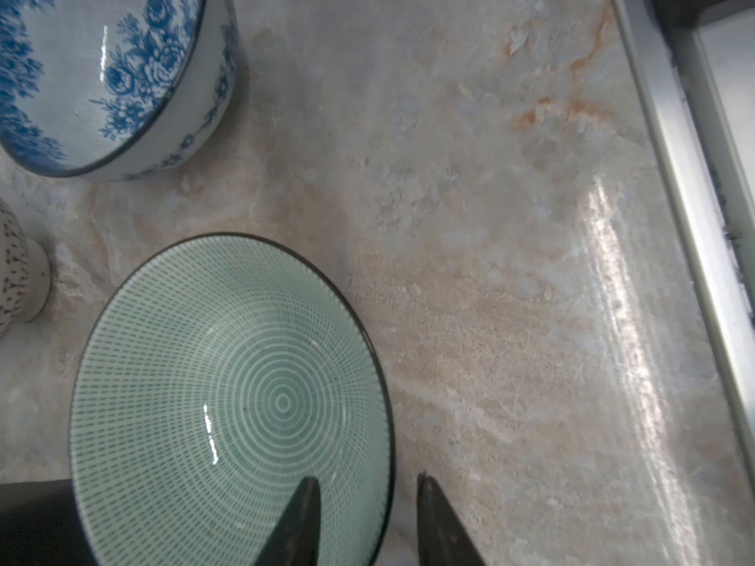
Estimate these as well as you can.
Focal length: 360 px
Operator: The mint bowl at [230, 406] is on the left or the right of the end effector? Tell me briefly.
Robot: Going by the photo, left.
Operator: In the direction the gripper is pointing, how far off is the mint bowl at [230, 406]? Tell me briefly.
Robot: Roughly 2.2 in ahead of the tips.
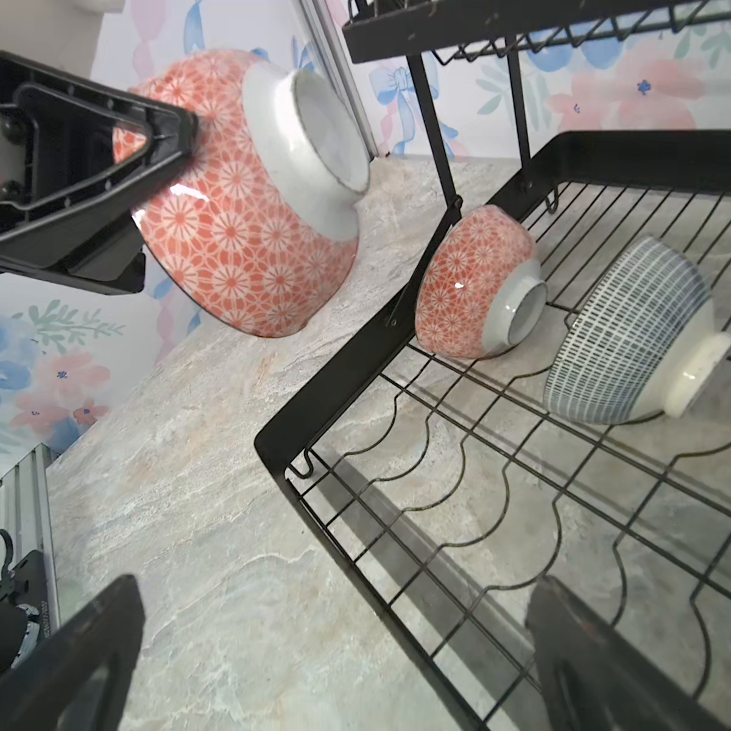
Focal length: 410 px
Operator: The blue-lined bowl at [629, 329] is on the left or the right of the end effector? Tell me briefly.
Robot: Going by the photo, right.
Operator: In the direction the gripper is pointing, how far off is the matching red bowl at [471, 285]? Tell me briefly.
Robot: Roughly 8.4 in ahead of the tips.
